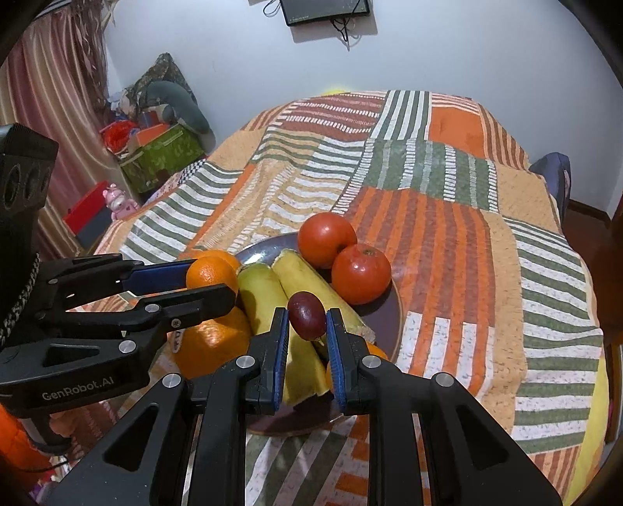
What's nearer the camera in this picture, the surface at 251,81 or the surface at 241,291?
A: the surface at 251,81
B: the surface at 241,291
B: the surface at 241,291
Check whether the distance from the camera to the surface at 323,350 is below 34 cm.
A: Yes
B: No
A: Yes
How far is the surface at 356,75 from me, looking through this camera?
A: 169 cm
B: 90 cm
B: 90 cm
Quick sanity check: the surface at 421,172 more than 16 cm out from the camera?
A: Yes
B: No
A: Yes
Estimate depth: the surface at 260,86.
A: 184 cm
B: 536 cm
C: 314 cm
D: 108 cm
D: 108 cm
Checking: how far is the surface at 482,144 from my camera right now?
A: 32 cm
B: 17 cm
A: 32 cm
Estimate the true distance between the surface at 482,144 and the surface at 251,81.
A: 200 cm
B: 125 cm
B: 125 cm
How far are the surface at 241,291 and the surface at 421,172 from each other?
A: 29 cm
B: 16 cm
A: 29 cm
